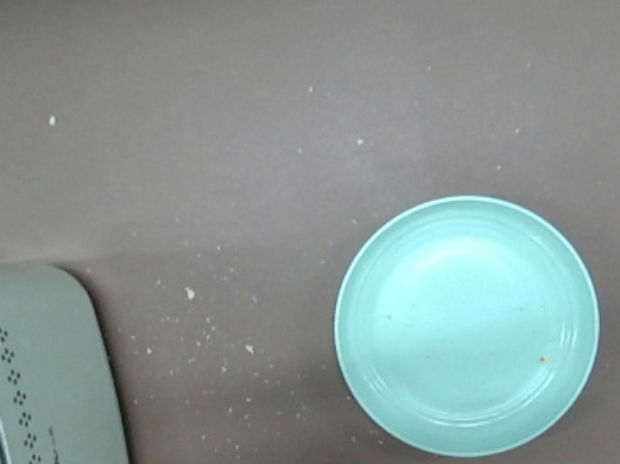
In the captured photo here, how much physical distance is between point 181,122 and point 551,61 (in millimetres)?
295

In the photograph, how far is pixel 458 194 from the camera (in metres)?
0.514

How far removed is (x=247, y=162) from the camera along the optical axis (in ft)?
1.746

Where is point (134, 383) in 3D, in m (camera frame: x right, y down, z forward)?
(-0.145, 0.126, 0.539)

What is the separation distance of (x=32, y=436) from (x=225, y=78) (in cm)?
30.0

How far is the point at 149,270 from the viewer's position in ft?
1.769

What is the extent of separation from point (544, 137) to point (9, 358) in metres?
0.409

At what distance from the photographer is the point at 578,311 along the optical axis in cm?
48.6

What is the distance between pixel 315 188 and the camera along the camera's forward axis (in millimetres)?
526

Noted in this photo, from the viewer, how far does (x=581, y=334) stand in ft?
1.593

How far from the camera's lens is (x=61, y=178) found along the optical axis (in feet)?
1.797

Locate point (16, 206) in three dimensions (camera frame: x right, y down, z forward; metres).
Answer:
(-0.241, -0.020, 0.551)

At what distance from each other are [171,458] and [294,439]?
0.343 feet

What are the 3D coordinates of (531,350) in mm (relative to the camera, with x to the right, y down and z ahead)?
(174, 93, 501)

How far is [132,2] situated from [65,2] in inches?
2.19

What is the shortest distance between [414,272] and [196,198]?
184mm

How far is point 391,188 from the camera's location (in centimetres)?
52.0

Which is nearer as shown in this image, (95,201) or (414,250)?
(414,250)

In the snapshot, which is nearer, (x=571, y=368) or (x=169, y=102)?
(x=571, y=368)

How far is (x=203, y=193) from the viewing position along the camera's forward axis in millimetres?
535
